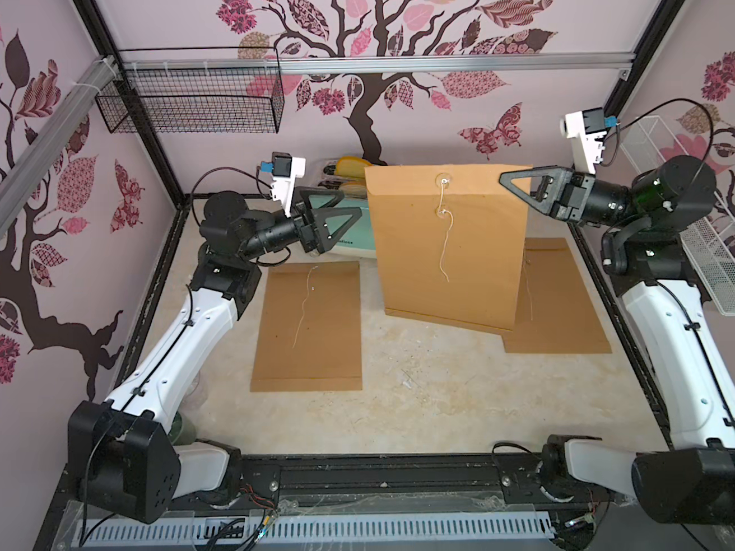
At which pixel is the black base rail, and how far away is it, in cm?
(401, 485), 76.4 cm
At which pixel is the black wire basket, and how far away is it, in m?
(240, 88), 0.951 m
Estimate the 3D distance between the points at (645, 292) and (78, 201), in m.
0.984
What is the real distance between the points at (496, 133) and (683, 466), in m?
0.888
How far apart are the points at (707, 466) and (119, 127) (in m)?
1.067
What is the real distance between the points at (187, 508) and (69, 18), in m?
0.966
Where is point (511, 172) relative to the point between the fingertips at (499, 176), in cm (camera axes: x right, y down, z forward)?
1.3, -0.5, -0.9
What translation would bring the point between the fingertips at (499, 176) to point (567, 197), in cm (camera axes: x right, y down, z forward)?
8.4, 3.1, -1.9
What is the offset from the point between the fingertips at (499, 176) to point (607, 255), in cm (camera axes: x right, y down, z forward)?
12.5, 10.7, -4.1
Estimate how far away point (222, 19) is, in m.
0.879
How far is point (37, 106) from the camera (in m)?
0.720
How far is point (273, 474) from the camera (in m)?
0.757
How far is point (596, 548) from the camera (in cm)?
69.4
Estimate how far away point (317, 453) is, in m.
0.796
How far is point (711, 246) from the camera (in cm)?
77.1
